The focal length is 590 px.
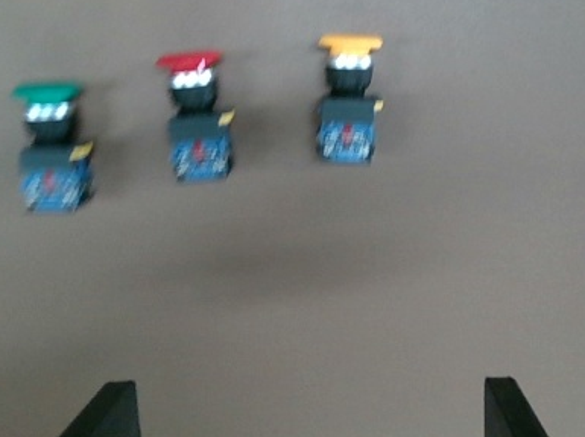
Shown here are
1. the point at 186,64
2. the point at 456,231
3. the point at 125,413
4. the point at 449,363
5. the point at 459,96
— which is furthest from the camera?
the point at 449,363

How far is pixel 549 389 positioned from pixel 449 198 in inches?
6.69

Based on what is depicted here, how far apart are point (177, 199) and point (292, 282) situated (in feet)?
0.322

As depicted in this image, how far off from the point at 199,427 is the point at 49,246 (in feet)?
0.557

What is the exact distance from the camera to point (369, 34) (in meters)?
0.371

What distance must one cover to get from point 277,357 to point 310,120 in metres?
0.173

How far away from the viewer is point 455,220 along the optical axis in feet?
1.318

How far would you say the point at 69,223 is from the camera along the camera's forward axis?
1.362 feet

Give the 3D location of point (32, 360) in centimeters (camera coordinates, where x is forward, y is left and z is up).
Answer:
(44.4, 18.3, -10.0)

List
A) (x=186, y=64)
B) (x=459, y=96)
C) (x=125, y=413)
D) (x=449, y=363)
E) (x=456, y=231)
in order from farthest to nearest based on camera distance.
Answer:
1. (x=449, y=363)
2. (x=456, y=231)
3. (x=459, y=96)
4. (x=186, y=64)
5. (x=125, y=413)

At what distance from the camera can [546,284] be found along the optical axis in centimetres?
41.1

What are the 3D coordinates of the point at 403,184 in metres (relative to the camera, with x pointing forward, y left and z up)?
(0.397, -0.076, 0.024)

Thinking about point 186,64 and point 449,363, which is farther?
point 449,363

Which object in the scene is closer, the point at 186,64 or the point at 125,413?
the point at 125,413

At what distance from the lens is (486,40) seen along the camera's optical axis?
36.8 centimetres

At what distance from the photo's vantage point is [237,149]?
396 mm

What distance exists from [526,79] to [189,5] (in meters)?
0.225

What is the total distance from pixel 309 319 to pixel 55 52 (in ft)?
0.807

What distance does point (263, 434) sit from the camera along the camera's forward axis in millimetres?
453

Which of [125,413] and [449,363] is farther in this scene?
[449,363]

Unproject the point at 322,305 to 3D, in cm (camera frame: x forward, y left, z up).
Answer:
(42.3, -2.2, -6.1)

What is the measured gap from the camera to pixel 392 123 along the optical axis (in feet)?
1.267

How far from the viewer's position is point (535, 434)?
11.8cm
